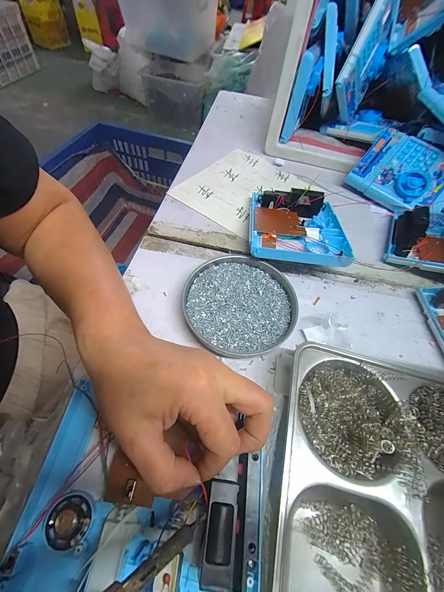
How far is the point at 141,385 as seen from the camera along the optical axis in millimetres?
155

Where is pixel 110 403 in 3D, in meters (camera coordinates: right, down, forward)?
(-0.071, 0.068, 0.157)

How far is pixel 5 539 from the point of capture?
0.615 feet

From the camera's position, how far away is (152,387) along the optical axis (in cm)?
15.4

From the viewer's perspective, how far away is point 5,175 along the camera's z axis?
0.21 metres

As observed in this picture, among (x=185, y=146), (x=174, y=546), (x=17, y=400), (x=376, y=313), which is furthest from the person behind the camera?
(x=185, y=146)

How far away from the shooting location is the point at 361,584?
18.9cm

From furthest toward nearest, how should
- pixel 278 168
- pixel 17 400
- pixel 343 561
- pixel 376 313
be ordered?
pixel 278 168, pixel 376 313, pixel 17 400, pixel 343 561

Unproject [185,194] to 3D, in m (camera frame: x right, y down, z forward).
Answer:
(-0.063, -0.174, 0.429)

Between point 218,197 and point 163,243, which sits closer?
point 163,243

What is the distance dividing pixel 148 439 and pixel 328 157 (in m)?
0.57

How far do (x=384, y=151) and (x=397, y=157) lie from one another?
0.084 ft

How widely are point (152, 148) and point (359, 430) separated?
4.038ft

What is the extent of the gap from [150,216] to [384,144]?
114.0 cm

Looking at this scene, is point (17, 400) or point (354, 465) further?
point (17, 400)

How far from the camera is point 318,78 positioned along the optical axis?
1.497ft

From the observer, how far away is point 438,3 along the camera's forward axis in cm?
38.2

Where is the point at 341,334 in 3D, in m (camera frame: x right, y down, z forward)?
(0.150, 0.048, 0.312)

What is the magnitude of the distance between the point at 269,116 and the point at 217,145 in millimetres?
219

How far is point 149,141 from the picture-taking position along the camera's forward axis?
1087 millimetres

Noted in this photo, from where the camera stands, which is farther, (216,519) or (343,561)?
(343,561)

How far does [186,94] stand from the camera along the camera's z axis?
6.035 feet

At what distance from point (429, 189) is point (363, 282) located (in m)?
0.22
